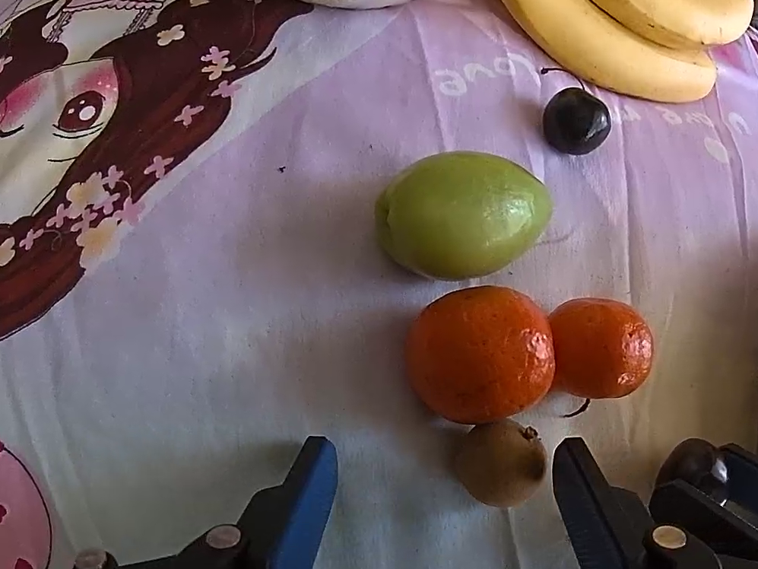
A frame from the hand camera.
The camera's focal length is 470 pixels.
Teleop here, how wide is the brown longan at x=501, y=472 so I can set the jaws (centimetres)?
2.5 centimetres
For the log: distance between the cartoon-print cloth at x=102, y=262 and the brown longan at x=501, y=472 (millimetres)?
138 millimetres
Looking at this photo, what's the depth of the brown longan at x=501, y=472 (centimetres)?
11.9 centimetres
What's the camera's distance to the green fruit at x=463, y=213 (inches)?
4.9 inches
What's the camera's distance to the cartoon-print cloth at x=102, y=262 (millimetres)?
119 millimetres
